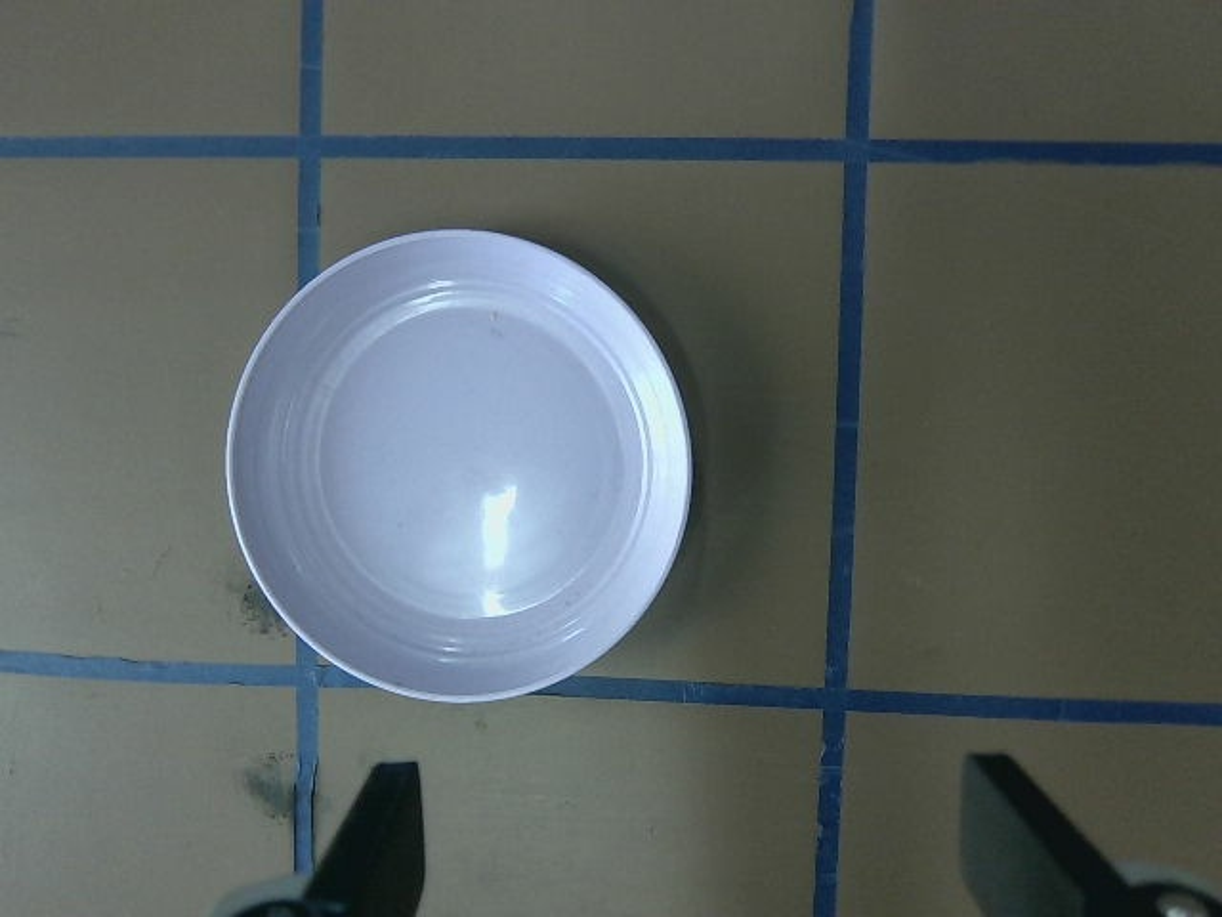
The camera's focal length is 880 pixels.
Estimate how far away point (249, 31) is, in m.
0.398
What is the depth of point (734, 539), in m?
0.393
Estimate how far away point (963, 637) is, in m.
0.388
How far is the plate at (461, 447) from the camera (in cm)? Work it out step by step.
Real span ≈ 20.0 cm
Edges: (458, 232), (458, 700)
Span in the image = 700 - 232 = 468 px
Depth = focal length × real span / span in the image = 880 × 20.0 / 468 = 37.6 cm
